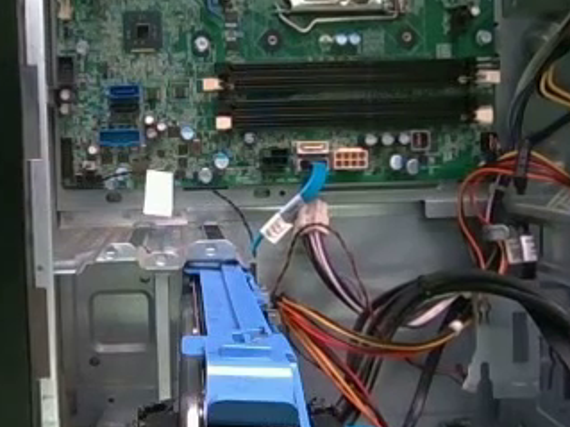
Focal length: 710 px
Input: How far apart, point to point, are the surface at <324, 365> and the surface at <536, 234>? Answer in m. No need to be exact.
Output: 0.13 m
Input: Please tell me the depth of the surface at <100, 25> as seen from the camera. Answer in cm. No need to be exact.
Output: 37 cm
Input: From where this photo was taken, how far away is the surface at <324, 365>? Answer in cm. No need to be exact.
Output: 36 cm
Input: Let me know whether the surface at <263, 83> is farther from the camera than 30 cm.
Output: yep
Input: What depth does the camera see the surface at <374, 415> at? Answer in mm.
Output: 359 mm
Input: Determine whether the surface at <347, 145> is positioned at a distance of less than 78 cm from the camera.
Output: yep
